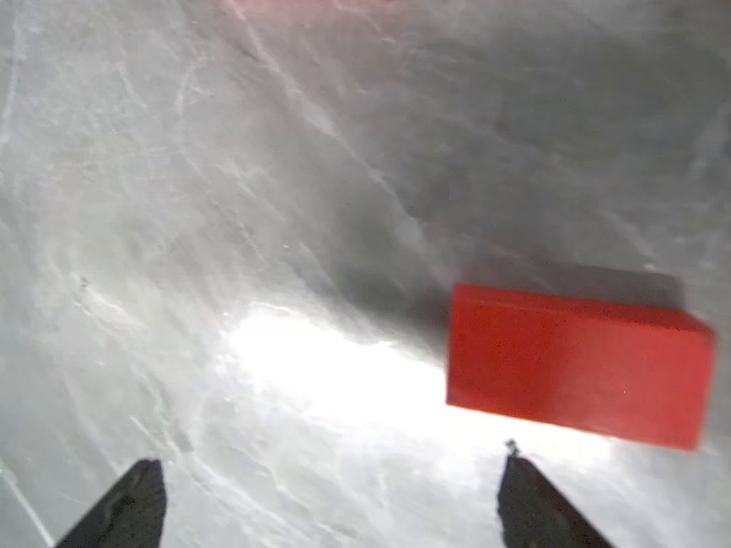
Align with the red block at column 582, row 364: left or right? right
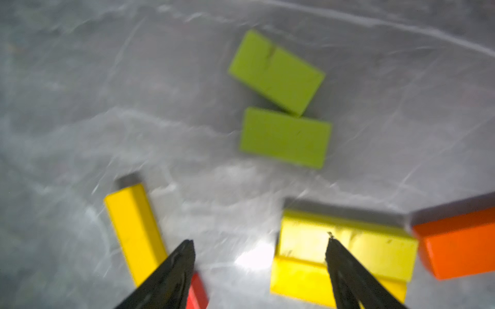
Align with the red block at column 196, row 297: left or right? left
